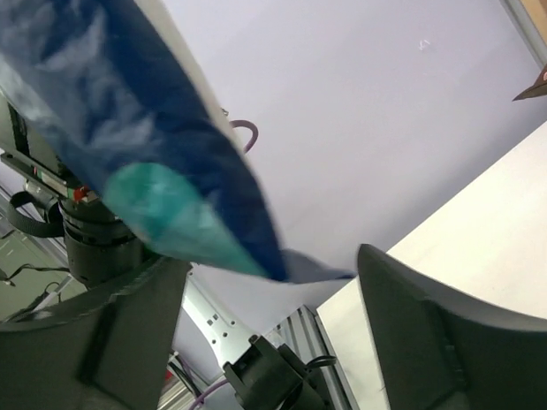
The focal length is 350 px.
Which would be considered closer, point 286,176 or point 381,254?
point 381,254

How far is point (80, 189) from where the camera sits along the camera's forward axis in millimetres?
178

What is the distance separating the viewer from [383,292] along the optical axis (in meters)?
0.12

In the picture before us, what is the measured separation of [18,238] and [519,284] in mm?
872

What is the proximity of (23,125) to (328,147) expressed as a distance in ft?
1.99

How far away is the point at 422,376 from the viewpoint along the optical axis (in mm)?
86

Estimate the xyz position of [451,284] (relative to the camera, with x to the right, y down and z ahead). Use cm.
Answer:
(26.8, 11.9, 51.6)

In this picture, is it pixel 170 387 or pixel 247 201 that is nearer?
pixel 247 201

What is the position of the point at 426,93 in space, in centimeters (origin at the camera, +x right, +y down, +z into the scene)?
(31.8, -23.3, 71.6)

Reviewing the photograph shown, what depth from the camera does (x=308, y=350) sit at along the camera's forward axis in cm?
62.2

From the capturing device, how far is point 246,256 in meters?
0.10

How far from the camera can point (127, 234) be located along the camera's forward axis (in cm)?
24.6

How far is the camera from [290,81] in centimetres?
69.0

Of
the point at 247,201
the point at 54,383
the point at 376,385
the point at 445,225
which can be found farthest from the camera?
the point at 445,225

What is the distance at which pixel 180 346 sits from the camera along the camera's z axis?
764 millimetres

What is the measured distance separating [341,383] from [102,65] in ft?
1.75

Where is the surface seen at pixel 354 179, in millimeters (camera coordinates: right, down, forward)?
(172, -53, 735)

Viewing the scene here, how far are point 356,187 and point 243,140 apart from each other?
0.26 metres

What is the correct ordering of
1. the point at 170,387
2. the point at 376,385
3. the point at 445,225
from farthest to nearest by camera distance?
the point at 170,387
the point at 445,225
the point at 376,385

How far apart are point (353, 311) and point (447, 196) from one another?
34.4 cm

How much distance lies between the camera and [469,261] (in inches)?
20.77

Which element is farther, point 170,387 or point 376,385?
point 170,387

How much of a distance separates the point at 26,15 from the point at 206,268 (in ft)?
2.26
